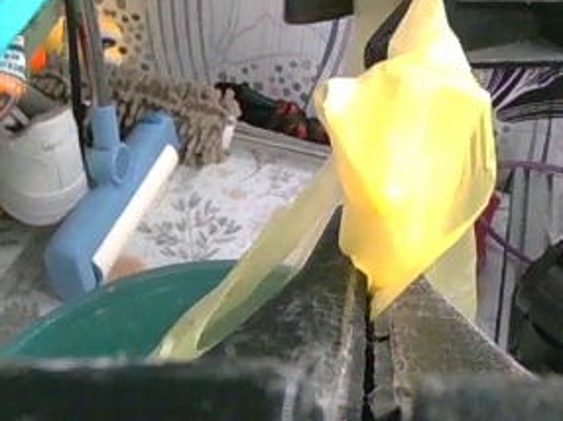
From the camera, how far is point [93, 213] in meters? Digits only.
0.735
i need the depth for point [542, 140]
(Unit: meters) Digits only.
0.913
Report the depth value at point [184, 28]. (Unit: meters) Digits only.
0.981
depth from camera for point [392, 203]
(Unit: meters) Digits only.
0.101
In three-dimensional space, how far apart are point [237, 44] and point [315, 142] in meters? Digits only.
0.163
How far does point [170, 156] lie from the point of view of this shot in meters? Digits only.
0.847
